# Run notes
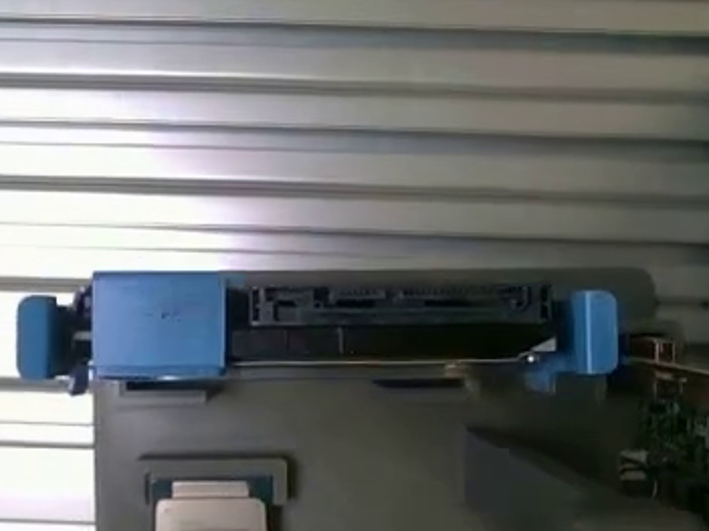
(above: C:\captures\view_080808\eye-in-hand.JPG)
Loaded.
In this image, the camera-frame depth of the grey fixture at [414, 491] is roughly 31 centimeters.
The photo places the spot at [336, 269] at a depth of 32 centimeters.
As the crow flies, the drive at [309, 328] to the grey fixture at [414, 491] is 17 centimeters.
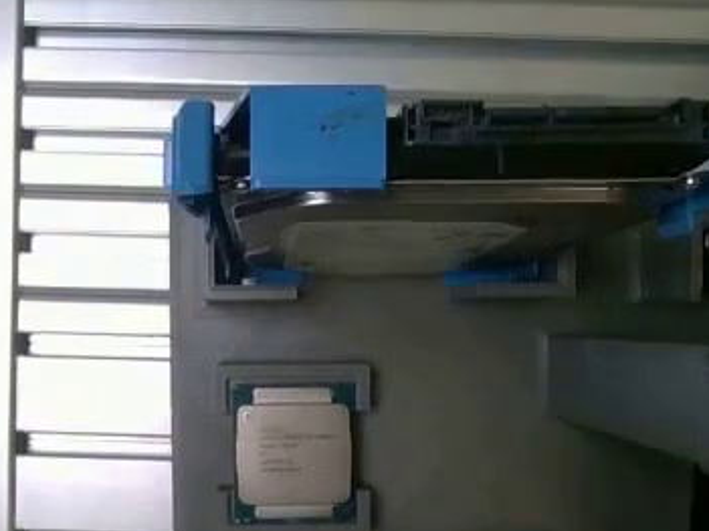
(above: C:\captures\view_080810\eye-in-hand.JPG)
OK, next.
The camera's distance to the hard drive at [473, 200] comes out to 16 centimeters.
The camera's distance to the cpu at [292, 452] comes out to 29 centimeters.
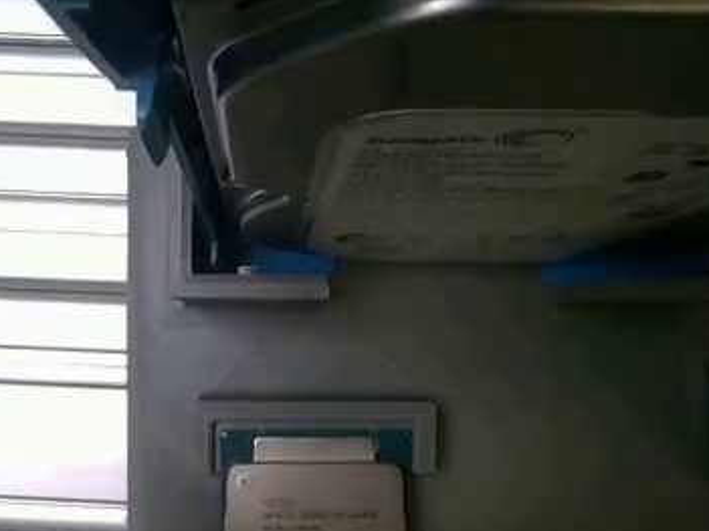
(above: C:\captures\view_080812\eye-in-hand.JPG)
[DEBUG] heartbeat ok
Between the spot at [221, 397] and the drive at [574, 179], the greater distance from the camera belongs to the spot at [221, 397].
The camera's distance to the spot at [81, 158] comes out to 20 centimeters.
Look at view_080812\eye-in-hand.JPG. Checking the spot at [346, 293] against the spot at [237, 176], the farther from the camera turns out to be the spot at [346, 293].
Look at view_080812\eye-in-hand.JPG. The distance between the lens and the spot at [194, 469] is 19 centimeters.
